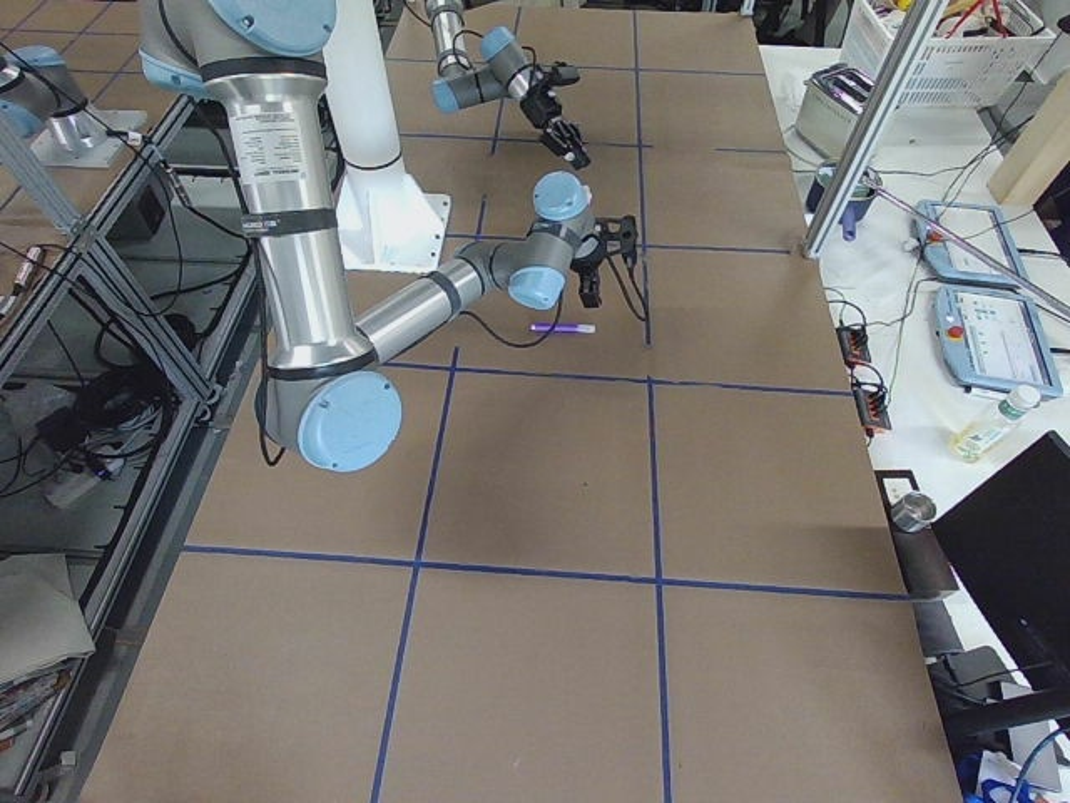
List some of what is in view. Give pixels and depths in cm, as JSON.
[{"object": "dark blue pot with lid", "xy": [860, 208], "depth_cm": 164.2}, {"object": "green handled reacher grabber", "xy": [987, 256], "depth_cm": 144.3}, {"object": "silver white toaster", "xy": [835, 97], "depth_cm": 175.5}, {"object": "wooden board", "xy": [1039, 151], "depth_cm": 159.9}, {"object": "aluminium frame post", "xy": [866, 154], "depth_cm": 120.6}, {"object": "small metal cup", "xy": [913, 512], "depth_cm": 108.5}]
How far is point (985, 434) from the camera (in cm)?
118.2
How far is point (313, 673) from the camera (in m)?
0.93
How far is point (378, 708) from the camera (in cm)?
90.0
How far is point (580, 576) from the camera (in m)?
1.01
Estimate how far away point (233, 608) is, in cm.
98.3
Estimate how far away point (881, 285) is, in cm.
153.1
